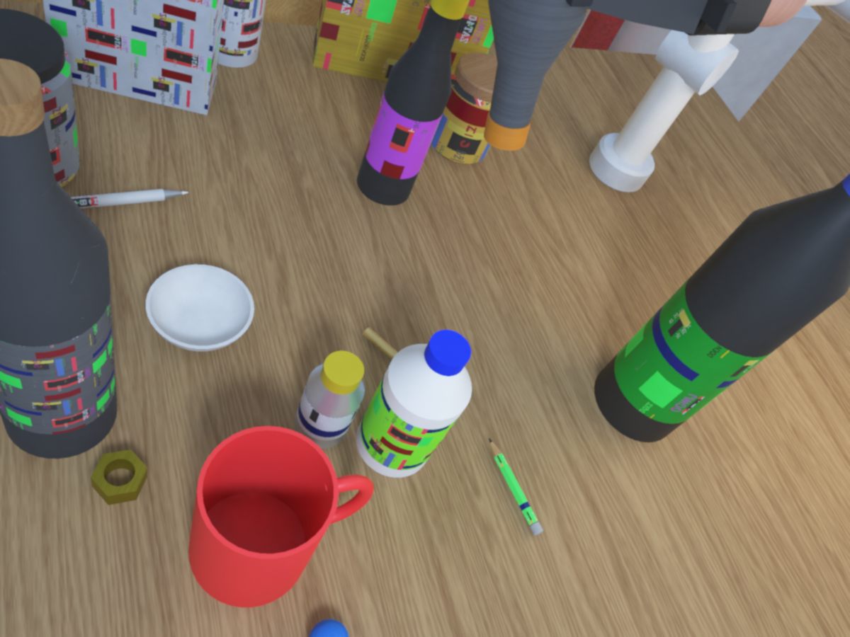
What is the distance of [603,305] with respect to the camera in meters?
0.781

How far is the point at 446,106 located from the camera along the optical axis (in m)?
0.797

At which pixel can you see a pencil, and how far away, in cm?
(516, 490), 60.8 cm

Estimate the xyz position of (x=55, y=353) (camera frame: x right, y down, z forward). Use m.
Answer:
(-0.212, 0.020, 0.416)

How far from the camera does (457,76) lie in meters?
0.775

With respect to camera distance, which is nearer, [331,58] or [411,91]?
[411,91]

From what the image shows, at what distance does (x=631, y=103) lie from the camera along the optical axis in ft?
3.405

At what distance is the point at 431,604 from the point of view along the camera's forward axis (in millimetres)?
540

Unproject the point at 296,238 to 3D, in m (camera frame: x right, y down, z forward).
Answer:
(-0.125, -0.078, 0.705)

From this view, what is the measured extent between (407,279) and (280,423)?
206 mm

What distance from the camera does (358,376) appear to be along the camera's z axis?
0.529 m

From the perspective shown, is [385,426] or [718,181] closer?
[385,426]

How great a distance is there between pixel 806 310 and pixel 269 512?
0.419 meters

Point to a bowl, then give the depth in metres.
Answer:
(200,307), 0.622 metres

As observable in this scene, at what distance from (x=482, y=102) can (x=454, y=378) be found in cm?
38.5

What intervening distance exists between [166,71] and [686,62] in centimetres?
54.0

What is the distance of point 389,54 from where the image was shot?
859 mm

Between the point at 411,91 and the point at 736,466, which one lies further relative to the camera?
the point at 736,466

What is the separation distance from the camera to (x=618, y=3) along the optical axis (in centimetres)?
41.1
